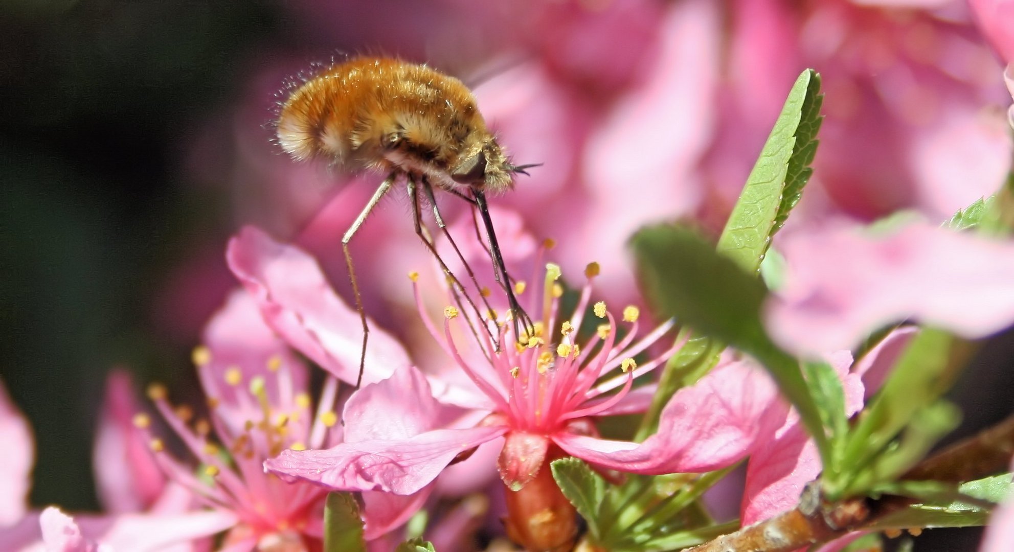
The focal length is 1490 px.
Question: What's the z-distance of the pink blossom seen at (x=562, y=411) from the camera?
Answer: 7.3 centimetres

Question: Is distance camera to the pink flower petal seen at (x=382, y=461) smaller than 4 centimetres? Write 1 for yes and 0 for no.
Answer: 0

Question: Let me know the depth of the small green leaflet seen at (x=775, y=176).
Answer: 6.4 centimetres

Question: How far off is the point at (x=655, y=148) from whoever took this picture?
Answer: 10.8 centimetres

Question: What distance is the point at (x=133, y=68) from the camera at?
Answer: 10.4 centimetres

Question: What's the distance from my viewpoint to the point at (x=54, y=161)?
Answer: 10.3 centimetres

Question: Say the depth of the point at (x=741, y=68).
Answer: 10.9 centimetres

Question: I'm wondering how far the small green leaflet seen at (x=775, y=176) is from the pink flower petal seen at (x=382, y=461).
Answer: 2.1 centimetres

